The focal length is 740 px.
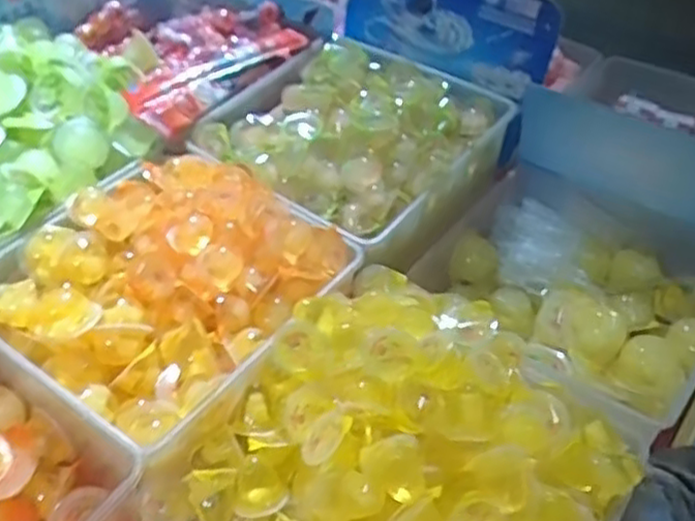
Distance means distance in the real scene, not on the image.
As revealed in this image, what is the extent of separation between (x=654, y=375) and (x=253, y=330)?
419 millimetres

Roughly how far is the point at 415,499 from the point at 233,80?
1.905 feet

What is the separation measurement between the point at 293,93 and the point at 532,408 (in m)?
0.50

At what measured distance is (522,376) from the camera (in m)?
0.64

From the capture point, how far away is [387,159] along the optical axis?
2.766ft

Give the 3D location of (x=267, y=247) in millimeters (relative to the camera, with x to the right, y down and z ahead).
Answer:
(-77, -12, 708)

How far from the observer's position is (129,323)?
671 millimetres

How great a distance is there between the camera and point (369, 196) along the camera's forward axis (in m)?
0.80

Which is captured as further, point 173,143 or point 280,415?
point 173,143

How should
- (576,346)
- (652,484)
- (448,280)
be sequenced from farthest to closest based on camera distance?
(448,280) > (576,346) > (652,484)

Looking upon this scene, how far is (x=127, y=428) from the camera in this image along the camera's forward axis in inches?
23.62

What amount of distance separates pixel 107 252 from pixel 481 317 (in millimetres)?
369

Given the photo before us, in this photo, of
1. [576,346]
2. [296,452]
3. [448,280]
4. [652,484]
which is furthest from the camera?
[448,280]

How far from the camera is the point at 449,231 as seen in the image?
86.0 cm

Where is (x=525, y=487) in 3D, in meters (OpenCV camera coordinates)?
(0.133, 0.169, 0.549)

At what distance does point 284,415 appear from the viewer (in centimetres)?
59.7

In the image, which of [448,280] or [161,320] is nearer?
[161,320]

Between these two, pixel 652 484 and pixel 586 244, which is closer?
pixel 652 484

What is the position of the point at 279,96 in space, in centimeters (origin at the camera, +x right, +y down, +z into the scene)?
(-8.5, -20.7, 93.0)

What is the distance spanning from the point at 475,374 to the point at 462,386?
0.057ft

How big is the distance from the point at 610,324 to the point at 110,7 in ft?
2.58

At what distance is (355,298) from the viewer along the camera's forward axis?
2.272 feet

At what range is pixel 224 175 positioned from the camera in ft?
2.56
